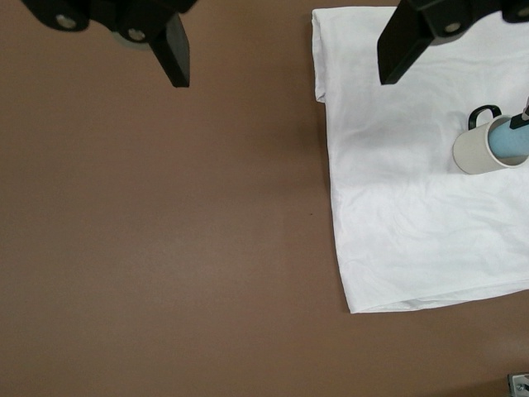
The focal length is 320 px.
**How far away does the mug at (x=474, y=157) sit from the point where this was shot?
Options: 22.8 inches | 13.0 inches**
22.8 inches

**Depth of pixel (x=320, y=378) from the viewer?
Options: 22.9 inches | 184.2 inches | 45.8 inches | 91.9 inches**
22.9 inches

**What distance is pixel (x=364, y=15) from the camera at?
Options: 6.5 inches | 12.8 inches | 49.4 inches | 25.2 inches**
25.2 inches

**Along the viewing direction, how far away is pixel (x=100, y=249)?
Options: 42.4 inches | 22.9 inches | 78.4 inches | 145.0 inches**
22.9 inches

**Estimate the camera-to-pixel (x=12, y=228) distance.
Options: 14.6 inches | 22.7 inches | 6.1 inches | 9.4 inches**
22.7 inches

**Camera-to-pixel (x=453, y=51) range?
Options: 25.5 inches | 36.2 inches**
25.5 inches

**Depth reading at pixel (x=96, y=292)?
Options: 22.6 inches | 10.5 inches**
22.6 inches

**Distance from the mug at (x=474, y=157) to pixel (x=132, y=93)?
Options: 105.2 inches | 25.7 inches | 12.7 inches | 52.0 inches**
25.7 inches

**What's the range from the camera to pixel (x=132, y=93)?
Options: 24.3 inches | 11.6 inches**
24.3 inches

